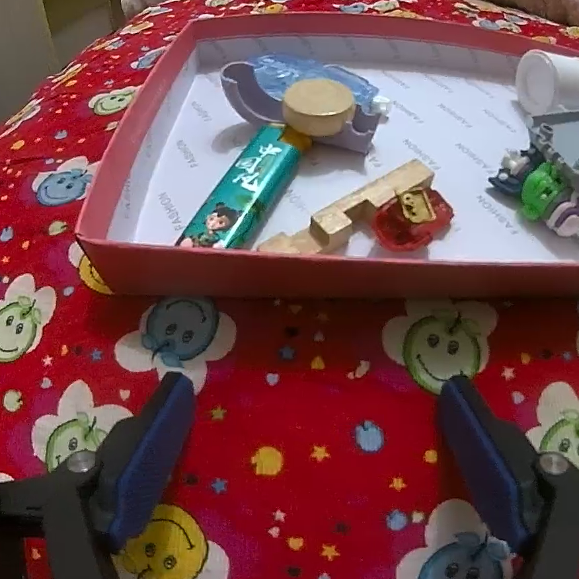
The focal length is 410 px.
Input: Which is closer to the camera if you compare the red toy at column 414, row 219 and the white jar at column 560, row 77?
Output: The red toy
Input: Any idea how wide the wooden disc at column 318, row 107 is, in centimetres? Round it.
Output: 3 cm
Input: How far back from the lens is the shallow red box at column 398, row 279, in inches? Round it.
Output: 5 in
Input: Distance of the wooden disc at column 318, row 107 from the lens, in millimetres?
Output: 156 mm
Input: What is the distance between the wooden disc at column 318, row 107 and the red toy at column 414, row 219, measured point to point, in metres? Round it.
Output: 0.06 m
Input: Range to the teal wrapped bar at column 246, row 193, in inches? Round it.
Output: 6 in
